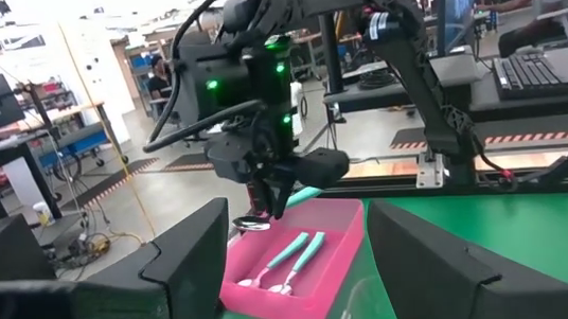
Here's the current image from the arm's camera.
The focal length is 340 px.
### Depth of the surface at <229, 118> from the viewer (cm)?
35.5 cm.

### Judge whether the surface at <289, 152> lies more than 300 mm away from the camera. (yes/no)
Yes.

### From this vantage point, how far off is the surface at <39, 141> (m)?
3.045 m.

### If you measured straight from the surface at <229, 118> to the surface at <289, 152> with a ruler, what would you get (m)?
0.087 m.

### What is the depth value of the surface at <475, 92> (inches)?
42.4 in.

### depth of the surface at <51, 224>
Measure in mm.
3016 mm.

